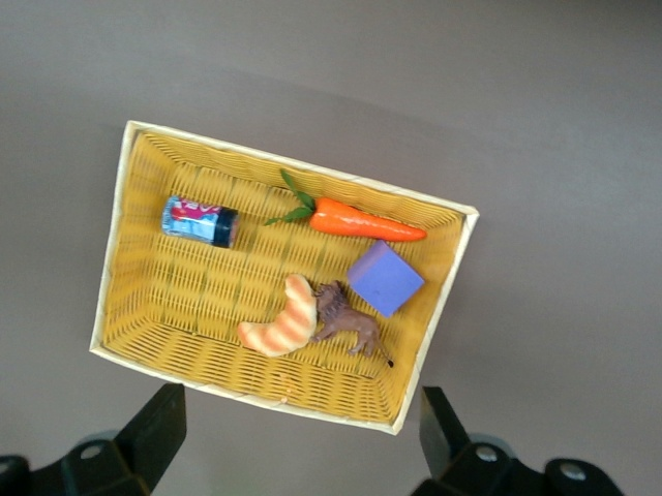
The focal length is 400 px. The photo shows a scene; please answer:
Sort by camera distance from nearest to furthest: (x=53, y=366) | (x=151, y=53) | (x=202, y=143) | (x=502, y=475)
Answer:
(x=502, y=475), (x=202, y=143), (x=151, y=53), (x=53, y=366)

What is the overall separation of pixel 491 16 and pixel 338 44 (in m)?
0.180

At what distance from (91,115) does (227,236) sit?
0.226 metres

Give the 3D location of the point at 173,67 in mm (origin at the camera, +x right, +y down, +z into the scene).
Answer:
(-189, -215, 469)

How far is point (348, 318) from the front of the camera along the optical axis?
49.3cm

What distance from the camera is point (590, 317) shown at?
531mm

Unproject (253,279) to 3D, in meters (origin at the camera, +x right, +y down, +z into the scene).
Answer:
(-0.102, 0.039, 0.516)

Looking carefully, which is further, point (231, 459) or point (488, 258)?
point (231, 459)

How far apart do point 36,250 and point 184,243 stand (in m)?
0.195

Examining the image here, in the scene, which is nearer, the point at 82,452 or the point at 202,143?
the point at 82,452

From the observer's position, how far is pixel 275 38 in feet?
1.521

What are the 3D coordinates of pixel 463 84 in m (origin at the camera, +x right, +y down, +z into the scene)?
(0.155, -0.197, 0.474)

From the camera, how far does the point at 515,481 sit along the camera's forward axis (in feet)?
0.324

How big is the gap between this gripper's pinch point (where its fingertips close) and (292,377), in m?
0.367

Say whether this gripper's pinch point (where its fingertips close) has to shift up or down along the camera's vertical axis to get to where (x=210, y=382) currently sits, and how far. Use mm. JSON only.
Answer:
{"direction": "down", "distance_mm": 101}

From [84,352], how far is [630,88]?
2.538ft

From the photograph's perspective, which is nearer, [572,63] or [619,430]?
[572,63]

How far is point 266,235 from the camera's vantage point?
0.504 metres

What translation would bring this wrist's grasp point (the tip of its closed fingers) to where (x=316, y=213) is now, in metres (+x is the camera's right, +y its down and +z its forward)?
(-0.010, -0.102, 0.304)

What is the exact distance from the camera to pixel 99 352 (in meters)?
0.470

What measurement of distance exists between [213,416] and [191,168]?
1.117ft

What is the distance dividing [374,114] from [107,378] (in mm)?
501

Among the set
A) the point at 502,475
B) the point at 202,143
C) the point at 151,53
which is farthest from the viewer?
the point at 151,53

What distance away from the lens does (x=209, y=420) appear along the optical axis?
558 millimetres

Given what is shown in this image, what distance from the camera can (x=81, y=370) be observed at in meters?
0.544

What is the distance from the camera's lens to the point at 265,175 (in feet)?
1.512

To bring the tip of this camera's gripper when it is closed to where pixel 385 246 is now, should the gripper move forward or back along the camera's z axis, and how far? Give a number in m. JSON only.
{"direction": "forward", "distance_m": 0.299}
